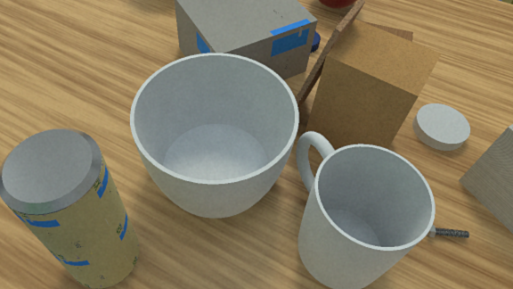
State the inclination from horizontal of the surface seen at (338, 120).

90°

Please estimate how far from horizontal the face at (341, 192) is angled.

88°

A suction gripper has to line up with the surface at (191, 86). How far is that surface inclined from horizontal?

83°

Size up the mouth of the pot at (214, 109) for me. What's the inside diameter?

4.7 in

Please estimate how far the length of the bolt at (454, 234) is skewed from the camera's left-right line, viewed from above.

4°

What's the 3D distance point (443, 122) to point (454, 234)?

4.5 in

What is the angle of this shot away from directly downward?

35°

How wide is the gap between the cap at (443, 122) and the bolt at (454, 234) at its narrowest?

3.2 in

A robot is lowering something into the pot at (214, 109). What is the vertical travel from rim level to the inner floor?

3.1 in

